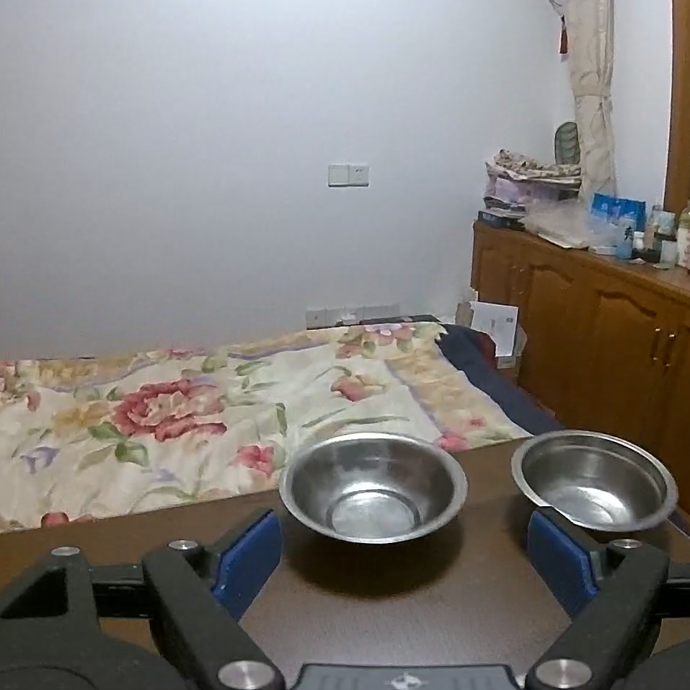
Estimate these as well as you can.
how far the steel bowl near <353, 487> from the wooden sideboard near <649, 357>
Straight line: 1.253 m.
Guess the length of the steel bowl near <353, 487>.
It comes to about 0.127 m.
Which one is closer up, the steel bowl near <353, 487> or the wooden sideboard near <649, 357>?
Going with the steel bowl.
